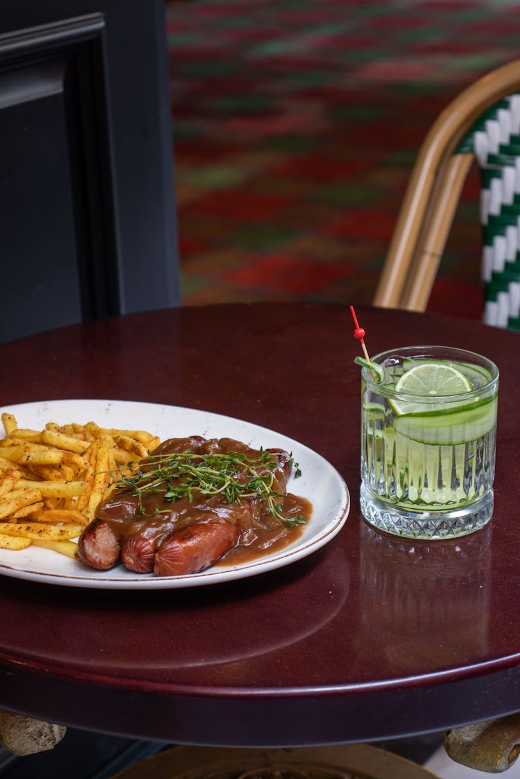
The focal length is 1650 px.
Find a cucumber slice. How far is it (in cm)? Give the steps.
Location: (449, 424)
Edge pixels: (396, 431), (496, 417)
Apparent size = sqrt((496 - 396)**2 + (431 - 417)**2) = 101 px
True size ~ 5.8 cm
Depth = focal length * true size / apparent size = 1650 * 5.8 / 101 = 94.8 cm
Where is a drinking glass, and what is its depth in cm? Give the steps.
Location: (429, 441)
Edge pixels: (424, 537), (432, 346)
Apparent size = sqrt((432 - 424)**2 + (537 - 346)**2) = 191 px
True size ~ 11.2 cm
Depth = focal length * true size / apparent size = 1650 * 11.2 / 191 = 96.8 cm
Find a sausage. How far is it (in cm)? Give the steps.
Location: (195, 548)
Edge pixels: (154, 568), (237, 527)
Apparent size = sqrt((237 - 154)**2 + (568 - 527)**2) = 93 px
True size ~ 5.0 cm
Depth = focal length * true size / apparent size = 1650 * 5.0 / 93 = 88.7 cm
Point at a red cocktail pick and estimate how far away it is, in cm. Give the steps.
Location: (359, 332)
Edge pixels: (351, 305), (369, 361)
Apparent size = sqrt((369 - 351)**2 + (361 - 305)**2) = 59 px
True size ~ 3.6 cm
Depth = focal length * true size / apparent size = 1650 * 3.6 / 59 = 100.7 cm
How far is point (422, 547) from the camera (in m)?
0.95
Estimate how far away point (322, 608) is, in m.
0.90
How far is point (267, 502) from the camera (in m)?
0.95
